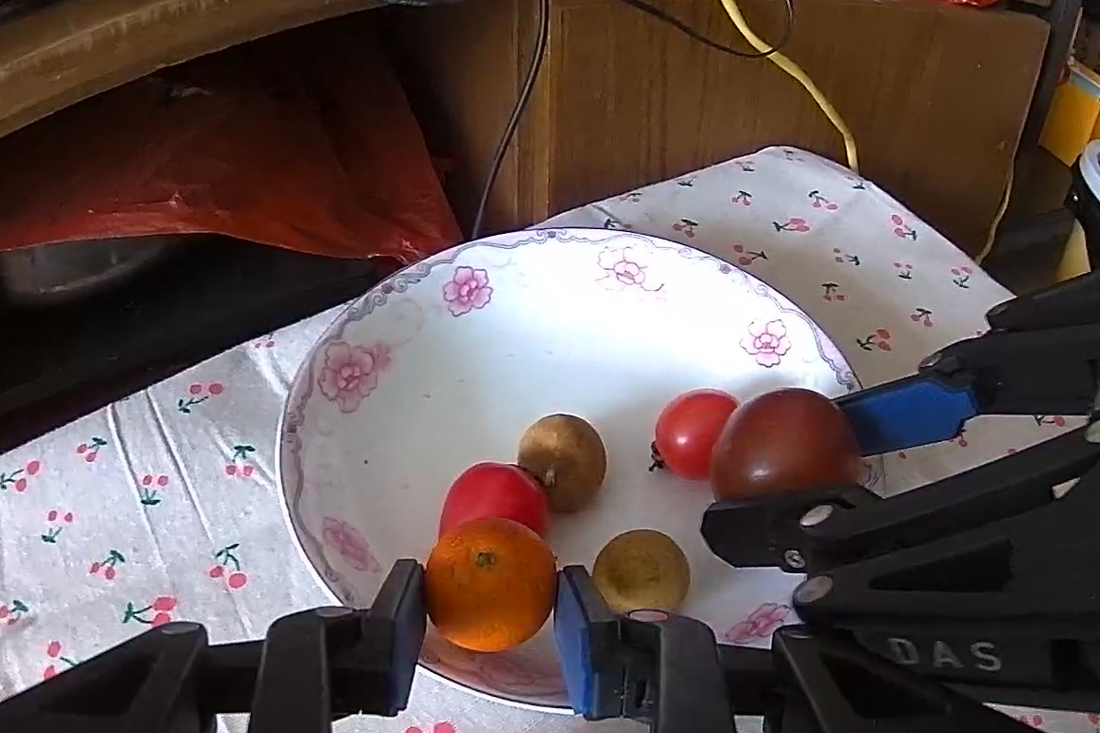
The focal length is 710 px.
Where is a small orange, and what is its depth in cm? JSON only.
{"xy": [488, 580], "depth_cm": 14.5}
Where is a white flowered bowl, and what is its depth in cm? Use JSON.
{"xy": [430, 378], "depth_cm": 24.9}
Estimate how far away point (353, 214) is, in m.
0.371
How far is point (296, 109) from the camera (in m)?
0.372
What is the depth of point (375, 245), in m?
0.347
